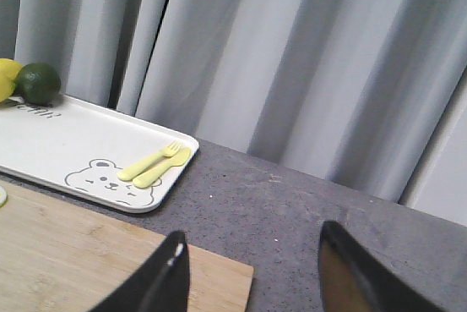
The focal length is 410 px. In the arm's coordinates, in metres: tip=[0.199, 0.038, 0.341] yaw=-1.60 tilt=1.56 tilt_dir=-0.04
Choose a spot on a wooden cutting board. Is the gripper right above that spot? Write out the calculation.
Wooden cutting board: pixel (55, 256)
Spot straight below the gripper: below the image
Offset right in the image: about -0.138 m
Offset up in the image: about 0.228 m
Image right, in the arm's axes = (cos(yaw), sin(yaw)) = (cos(-1.60), sin(-1.60)) = (-0.029, -1.000)
Image up, in the arm's axes = (-sin(yaw), cos(yaw)) = (1.000, -0.029)
Move = offset right * image right + offset up * image up = -0.138 * (-0.029, -1.000) + 0.228 * (1.000, -0.029) = (0.232, 0.131) m
New position = tip + move = (0.199, 0.038) + (0.232, 0.131) = (0.431, 0.169) m
Distance to move = sqrt(0.232^2 + 0.131^2) = 0.266 m
Lined up (within 0.02 m)? 0.266 >= 0.02, so no
